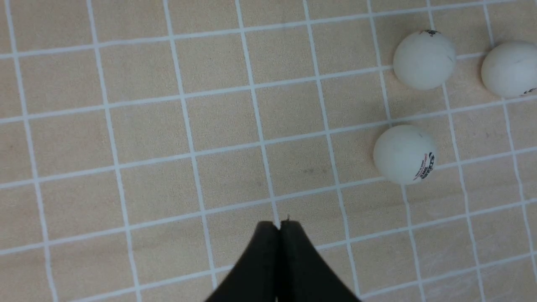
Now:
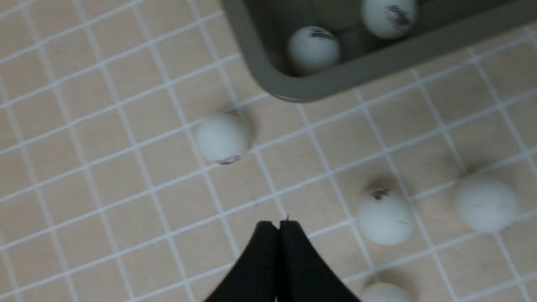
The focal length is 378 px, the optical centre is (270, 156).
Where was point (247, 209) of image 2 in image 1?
[275, 30]
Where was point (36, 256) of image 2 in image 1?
out of view
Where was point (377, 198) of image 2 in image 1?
[431, 33]
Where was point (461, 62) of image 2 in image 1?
out of view
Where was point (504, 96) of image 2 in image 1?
out of view
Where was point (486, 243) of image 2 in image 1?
[495, 115]
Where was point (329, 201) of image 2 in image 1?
[363, 43]
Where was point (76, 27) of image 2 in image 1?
out of view
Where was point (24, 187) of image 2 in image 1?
out of view
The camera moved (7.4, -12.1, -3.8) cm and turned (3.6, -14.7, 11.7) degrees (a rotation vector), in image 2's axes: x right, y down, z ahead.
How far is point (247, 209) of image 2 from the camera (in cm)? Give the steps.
Match in image 1: (275, 30)
Lens distortion: small
With the camera's turn undone = (275, 30) rotated by (-3.6, 14.7, -11.7) degrees = (349, 44)
Disparity in y = 44 - 209 = -165 px
Pixels from centre = 44 - 156 = -112 px
Depth = (focal length × move down - pixels from centre × move ahead) / disparity = (378 × (-12.1) - (-112) × (-3.8)) / (-165) = (-4573.8 - 425.6) / (-165) = -4999.4 / (-165) = 30.3 cm
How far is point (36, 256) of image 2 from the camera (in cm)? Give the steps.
Match in image 1: out of view, so can't triangulate
Depth ≈ 32.1 cm
